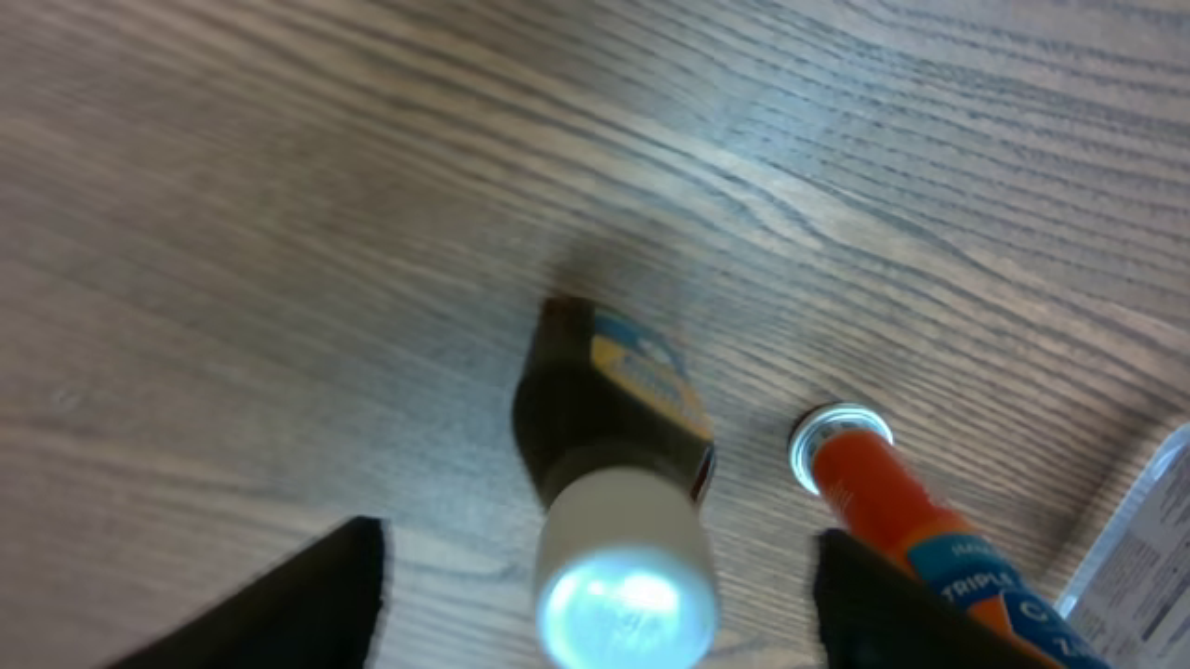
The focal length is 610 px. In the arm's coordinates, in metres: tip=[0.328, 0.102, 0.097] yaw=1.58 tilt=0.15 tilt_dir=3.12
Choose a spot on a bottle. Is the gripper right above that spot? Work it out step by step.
Bottle: at (608, 420)
Where the gripper would land: (592, 550)
Gap right in the image ≈ 0.003 m
Gap up in the image ≈ 0.009 m
Image right, in the arm's axes = (cos(yaw), sin(yaw)) = (cos(1.58), sin(1.58)) = (-0.009, 1.000)
Image up, in the arm's axes = (-sin(yaw), cos(yaw)) = (-1.000, -0.009)
Move = gap right · image right + gap up · image up = 0.003 · (-0.009, 1.000) + 0.009 · (-1.000, -0.009) = (-0.009, 0.003) m
Target = tip + move = (0.328, 0.102) + (-0.009, 0.003) = (0.319, 0.105) m
Length of the move = √((-0.009)² + 0.003²) = 0.009 m
Lined up (within 0.02 m)? 0.009 < 0.02, so yes
